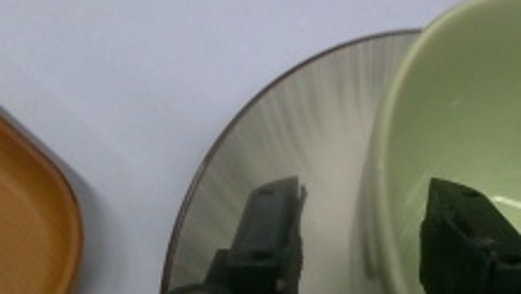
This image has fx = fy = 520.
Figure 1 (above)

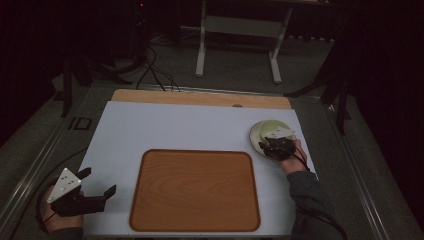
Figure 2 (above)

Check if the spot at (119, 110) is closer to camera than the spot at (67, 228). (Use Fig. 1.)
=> no
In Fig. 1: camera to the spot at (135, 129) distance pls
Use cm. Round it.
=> ~16cm
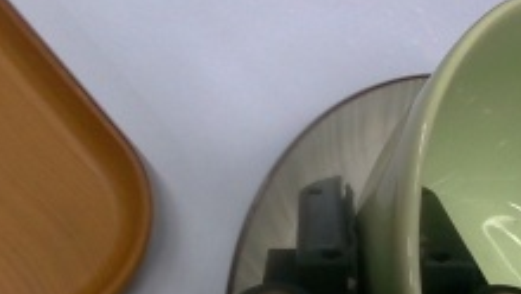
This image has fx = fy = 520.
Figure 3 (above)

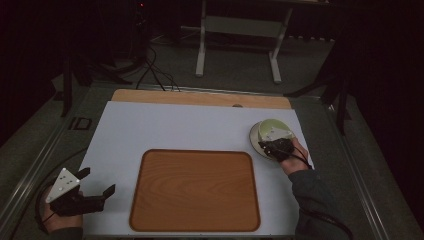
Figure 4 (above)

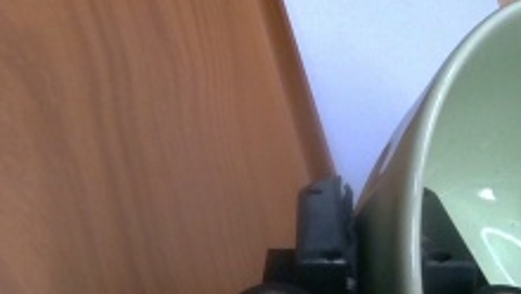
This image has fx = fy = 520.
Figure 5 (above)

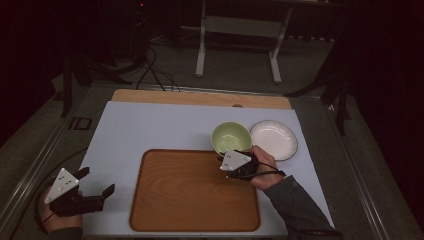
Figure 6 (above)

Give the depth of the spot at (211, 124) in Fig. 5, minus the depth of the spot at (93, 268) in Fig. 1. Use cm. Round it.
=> 9cm
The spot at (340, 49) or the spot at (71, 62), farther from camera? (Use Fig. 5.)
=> the spot at (340, 49)
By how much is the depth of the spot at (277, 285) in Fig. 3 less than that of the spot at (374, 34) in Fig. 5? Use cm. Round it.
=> 24cm
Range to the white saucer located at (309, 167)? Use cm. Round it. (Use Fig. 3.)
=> ~15cm
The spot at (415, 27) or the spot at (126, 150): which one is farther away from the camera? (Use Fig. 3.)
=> the spot at (415, 27)
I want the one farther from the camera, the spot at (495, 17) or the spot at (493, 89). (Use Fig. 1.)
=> the spot at (493, 89)
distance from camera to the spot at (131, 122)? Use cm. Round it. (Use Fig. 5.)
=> ~21cm
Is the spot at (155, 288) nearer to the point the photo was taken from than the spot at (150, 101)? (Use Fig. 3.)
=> yes
